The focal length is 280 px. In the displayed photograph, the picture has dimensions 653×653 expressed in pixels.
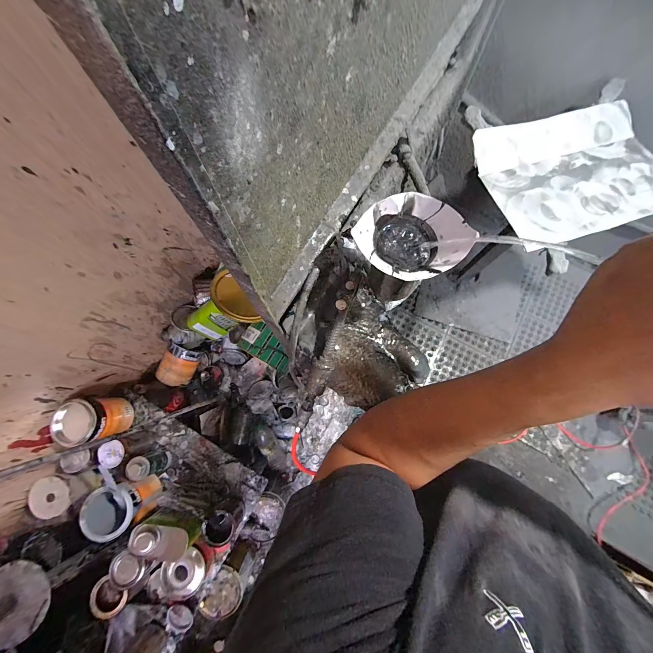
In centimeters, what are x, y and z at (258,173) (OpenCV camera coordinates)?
(-5.3, -11.9, 22.2)

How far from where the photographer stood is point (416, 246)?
0.376m

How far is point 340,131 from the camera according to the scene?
32.2 centimetres

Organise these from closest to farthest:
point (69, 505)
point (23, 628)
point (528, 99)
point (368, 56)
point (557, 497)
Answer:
point (368, 56), point (23, 628), point (69, 505), point (528, 99), point (557, 497)

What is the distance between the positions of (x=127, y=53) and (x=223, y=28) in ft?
0.188

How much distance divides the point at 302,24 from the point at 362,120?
0.196 m

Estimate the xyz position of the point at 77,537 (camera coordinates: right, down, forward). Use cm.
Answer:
(-59.3, 50.2, 67.7)

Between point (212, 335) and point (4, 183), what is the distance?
1.754 ft

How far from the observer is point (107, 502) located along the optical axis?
0.676m

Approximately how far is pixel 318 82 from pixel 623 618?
0.470 metres

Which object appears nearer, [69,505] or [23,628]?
[23,628]

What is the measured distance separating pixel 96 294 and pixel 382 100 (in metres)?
0.690

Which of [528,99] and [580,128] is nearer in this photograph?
[580,128]

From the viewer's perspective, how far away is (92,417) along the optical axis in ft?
2.271

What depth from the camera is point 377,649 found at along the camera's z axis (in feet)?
0.442

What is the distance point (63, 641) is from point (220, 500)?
1.255ft

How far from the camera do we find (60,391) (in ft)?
2.220

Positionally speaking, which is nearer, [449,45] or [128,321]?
[449,45]

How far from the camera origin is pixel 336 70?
0.252m

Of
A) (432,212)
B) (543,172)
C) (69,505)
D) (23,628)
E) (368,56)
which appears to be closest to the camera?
(368,56)

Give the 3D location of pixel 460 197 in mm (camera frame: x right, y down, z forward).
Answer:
(718, -691, 1519)

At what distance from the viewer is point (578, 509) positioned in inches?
48.28

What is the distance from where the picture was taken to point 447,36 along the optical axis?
0.511 m
